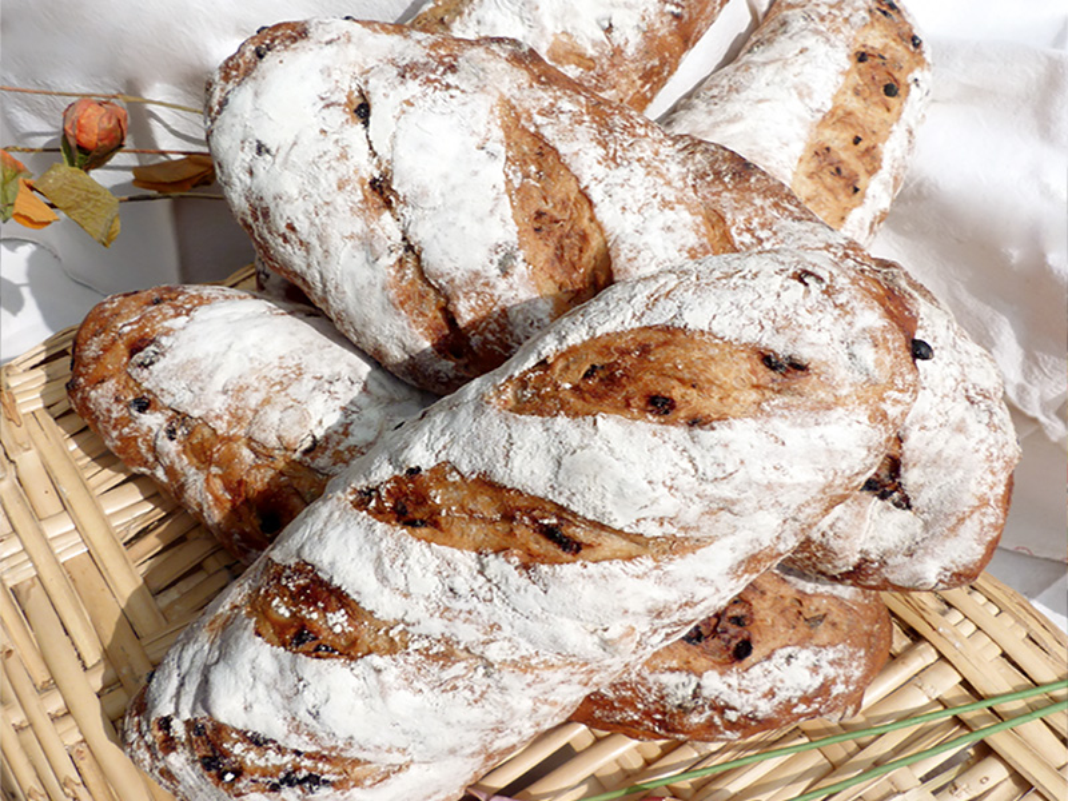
Input: Guess how far the bread loaf at column 338, row 421 is from the lens. Report lengths in cm.
Output: Depth: 38.8 centimetres.
Input: How far off is the spot at pixel column 55, row 439 from whoever took this picture, in cm?
Output: Roughly 44.9 centimetres from the viewpoint.
Input: Okay, the spot at pixel column 522, row 239 versus the spot at pixel column 540, row 605: which one's closer to the camera?
Output: The spot at pixel column 540, row 605, I think.
Input: Using depth, how far is the bread loaf at column 338, row 421 from the spot at pixel column 540, row 605, in cm?
Output: Looks like 9.9 centimetres.
Input: In this photo, does the spot at pixel column 762, row 540 lie less than 50 centimetres from the point the shot was taken from? (Y/N)
Output: Y
Input: Straight-line distance, the spot at pixel column 55, row 439 to the spot at pixel column 762, row 540, in cm?
Output: ~24.9 centimetres
